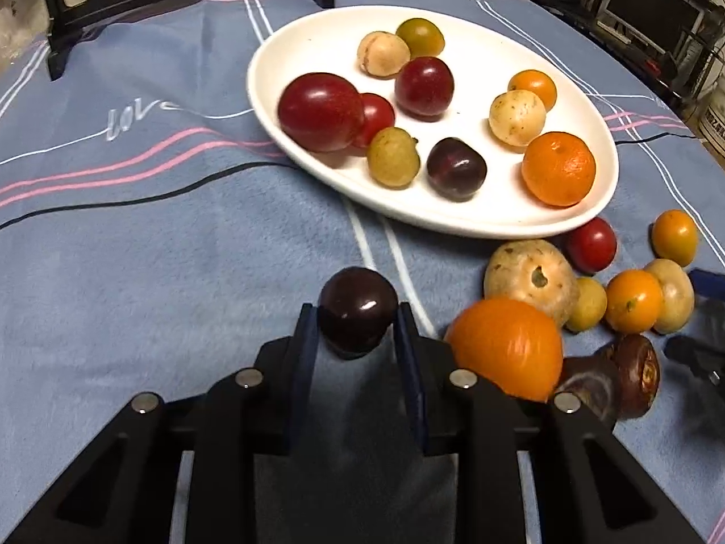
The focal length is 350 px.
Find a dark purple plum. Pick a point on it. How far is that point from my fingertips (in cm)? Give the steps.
Where the fingertips would meet: pixel (353, 315), depth ≈ 13.1 cm
Dark purple plum: pixel (357, 311), depth ≈ 10.7 cm
Forward = object depth − fingertip depth = 10.7 − 13.1 = -2.4 cm
Right of the fingertips ≈ 0.1 cm
Down from the fingertips ≈ -0.8 cm
Total distance = √(forward² + right² + down²) = √((-2.4)² + 0.1² + (-0.8)²) = 2.5 cm
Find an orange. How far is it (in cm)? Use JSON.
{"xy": [559, 169], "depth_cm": 16.1}
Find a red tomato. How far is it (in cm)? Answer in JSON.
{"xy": [590, 245], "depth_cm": 15.0}
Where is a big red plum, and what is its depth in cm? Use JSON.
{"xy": [320, 112], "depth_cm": 14.9}
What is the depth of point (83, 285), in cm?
12.9
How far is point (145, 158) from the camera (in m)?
0.180
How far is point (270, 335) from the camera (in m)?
0.132
